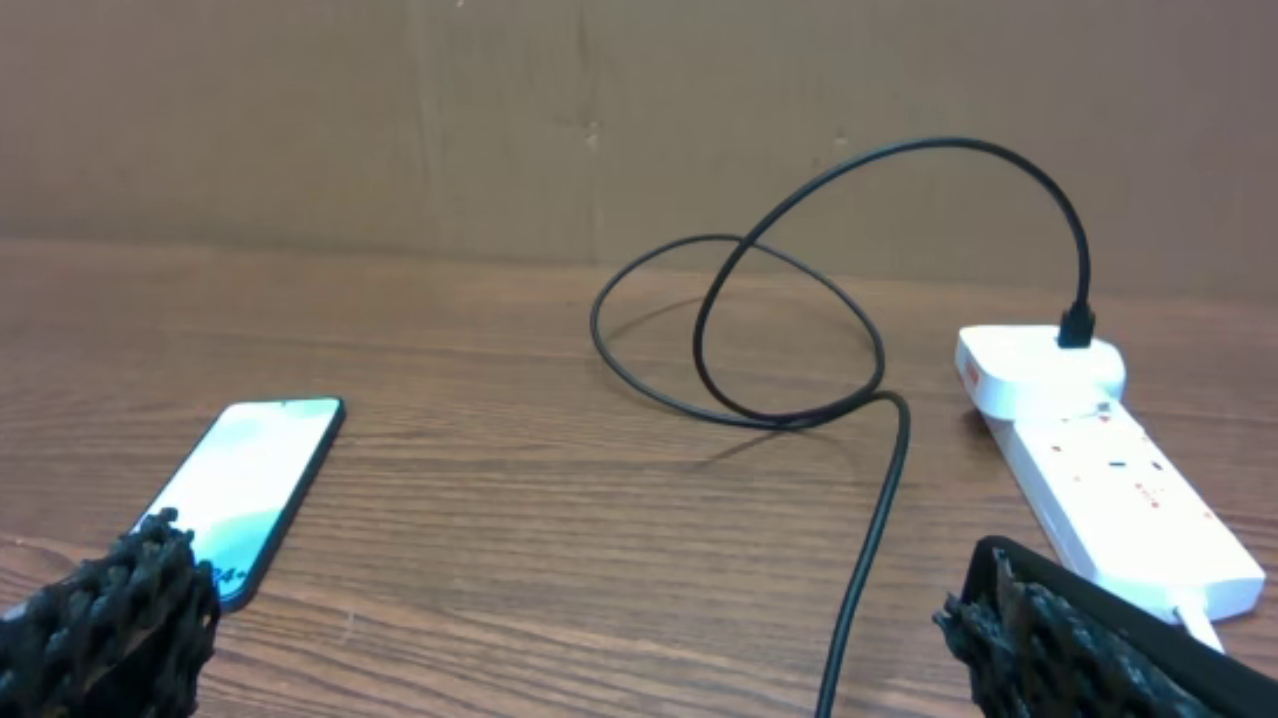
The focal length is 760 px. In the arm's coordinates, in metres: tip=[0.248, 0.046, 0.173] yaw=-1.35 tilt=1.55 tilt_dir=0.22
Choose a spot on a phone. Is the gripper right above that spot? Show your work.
Phone: pixel (237, 487)
Where the gripper would land: below the picture
Offset right in the picture ≈ -0.197 m
Offset up in the picture ≈ 0.238 m
Picture right, in the arm's axes = (cos(yaw), sin(yaw)) = (cos(-1.35), sin(-1.35)) = (0.219, -0.976)
Picture up, in the arm's axes = (-sin(yaw), cos(yaw)) = (0.976, 0.219)
Move = offset right × picture right + offset up × picture up = -0.197 × (0.219, -0.976) + 0.238 × (0.976, 0.219) = (0.189, 0.244) m
Target = tip + move = (0.248, 0.046) + (0.189, 0.244) = (0.437, 0.290) m
Length of the move = √(0.189² + 0.244²) = 0.309 m
Lined up (within 0.02 m)? 0.309 ≥ 0.02, so no
